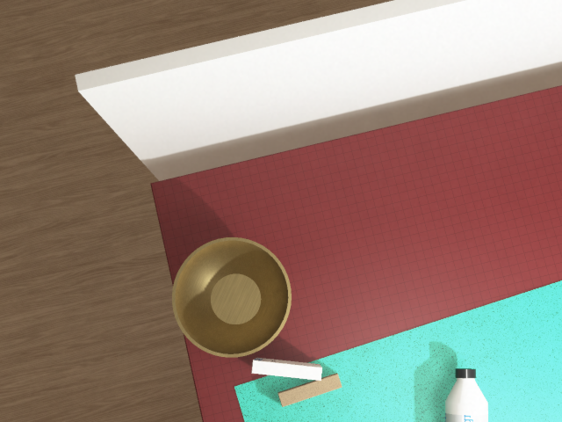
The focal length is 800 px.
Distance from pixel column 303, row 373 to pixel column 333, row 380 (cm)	10
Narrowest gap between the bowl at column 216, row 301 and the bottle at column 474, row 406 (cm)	26
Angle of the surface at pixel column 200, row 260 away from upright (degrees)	22
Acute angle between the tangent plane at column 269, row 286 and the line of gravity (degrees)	40
